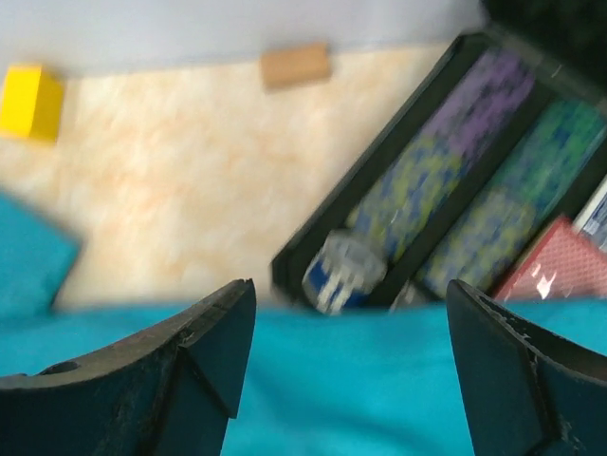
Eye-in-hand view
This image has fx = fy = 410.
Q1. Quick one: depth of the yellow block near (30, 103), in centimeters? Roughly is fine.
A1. 29cm

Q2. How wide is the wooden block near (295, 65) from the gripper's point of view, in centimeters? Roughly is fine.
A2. 3cm

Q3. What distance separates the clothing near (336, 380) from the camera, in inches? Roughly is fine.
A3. 9in

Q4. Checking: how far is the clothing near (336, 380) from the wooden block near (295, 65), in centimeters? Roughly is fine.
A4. 22cm

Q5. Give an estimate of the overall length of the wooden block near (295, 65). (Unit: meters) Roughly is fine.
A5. 0.05m

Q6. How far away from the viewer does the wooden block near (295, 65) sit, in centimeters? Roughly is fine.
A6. 30cm

